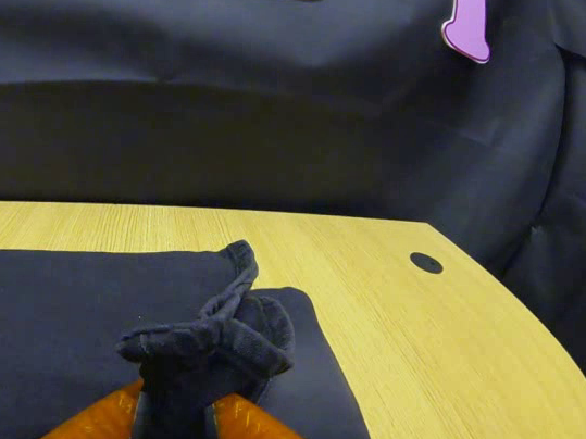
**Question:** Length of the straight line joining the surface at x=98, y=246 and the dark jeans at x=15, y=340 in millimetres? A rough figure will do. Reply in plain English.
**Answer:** It's about 174 millimetres.

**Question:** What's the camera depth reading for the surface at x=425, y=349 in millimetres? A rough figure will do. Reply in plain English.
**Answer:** Close to 315 millimetres.

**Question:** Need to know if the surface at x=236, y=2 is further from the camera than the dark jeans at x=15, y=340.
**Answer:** yes

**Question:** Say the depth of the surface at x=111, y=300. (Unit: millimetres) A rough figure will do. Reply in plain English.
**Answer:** Estimated at 209 millimetres.

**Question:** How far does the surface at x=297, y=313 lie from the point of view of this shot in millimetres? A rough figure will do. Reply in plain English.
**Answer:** The surface at x=297, y=313 sits about 276 millimetres away.

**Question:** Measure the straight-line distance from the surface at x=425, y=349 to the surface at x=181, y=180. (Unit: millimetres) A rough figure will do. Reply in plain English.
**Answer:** About 372 millimetres, straight-line.

